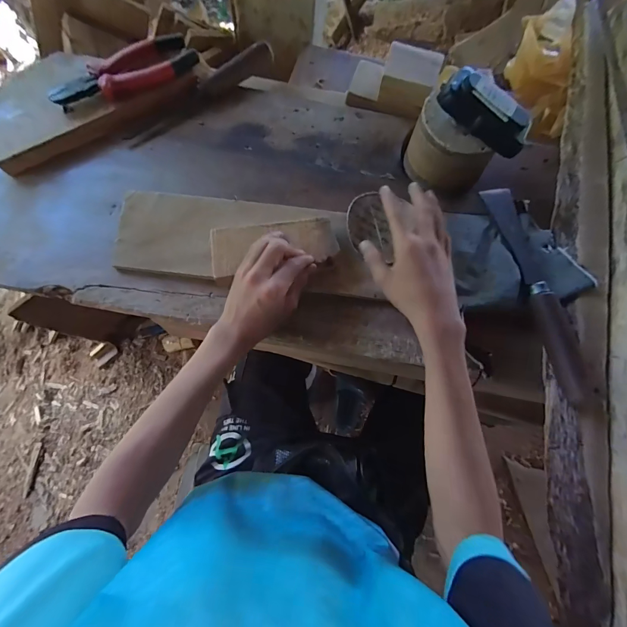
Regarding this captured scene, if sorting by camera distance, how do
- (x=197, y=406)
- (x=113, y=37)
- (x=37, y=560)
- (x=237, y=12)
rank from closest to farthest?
(x=37, y=560) → (x=197, y=406) → (x=113, y=37) → (x=237, y=12)

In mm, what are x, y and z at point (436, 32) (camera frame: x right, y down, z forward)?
(618, -1414, 1669)

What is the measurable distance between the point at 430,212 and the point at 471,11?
2.009m

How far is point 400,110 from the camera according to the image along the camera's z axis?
456 mm

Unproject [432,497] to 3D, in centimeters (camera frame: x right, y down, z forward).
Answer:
(11.2, 17.3, 31.3)

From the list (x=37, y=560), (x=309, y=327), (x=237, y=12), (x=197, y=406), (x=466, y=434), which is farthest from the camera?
(x=237, y=12)

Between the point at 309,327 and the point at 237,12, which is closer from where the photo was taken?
the point at 309,327

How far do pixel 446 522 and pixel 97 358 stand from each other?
121.6 centimetres

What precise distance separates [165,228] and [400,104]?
1.152 feet

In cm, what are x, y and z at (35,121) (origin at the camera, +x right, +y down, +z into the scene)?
(-34.6, -23.9, 41.3)

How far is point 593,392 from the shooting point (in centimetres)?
31.9

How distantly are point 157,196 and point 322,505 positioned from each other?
1.335 feet

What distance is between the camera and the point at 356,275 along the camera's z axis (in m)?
0.382

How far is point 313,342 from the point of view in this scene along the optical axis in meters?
0.382

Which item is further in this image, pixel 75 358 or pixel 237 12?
pixel 75 358

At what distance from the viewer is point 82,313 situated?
1.171 m

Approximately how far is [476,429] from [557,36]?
0.677 m

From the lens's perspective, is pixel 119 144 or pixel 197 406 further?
pixel 119 144

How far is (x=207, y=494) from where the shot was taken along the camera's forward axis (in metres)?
0.323

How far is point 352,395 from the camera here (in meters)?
1.051

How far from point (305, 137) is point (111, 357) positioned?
105.0 cm

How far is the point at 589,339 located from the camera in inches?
14.28

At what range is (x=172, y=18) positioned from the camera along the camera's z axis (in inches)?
23.16
